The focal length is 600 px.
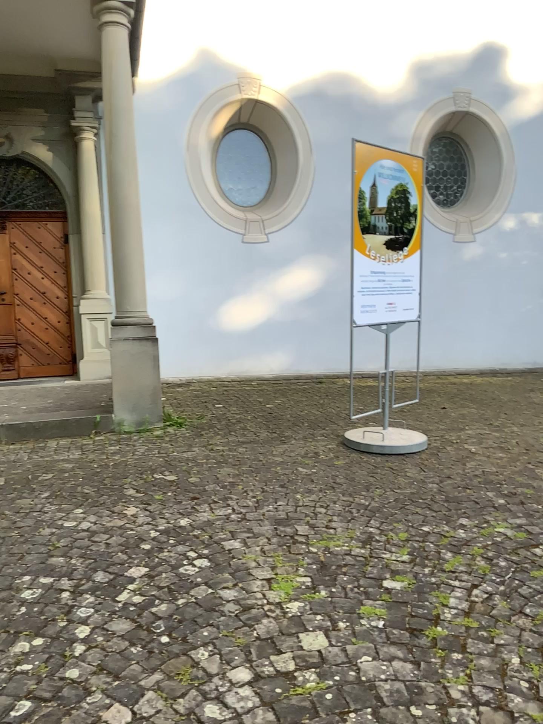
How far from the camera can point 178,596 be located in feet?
7.86

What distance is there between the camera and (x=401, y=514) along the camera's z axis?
10.7 ft

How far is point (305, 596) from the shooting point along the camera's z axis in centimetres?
240

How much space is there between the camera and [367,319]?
4648mm

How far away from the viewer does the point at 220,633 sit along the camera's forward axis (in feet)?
7.07

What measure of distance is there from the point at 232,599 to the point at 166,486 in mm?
1399

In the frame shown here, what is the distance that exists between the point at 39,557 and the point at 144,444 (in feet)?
6.39

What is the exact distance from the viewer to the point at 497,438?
473 cm

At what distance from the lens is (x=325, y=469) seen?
13.2 feet

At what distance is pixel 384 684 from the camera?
6.21 feet

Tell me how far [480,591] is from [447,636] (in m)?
0.38

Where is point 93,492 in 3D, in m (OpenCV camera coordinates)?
(-1.06, 0.83, 3.59)

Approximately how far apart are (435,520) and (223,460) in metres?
1.58

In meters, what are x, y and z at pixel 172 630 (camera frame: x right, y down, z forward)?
(-0.35, 1.00, 2.17)

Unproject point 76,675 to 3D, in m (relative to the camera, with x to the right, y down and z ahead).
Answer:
(-0.62, 1.03, 1.93)

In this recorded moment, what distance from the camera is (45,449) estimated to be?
181 inches

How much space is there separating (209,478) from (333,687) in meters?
2.06
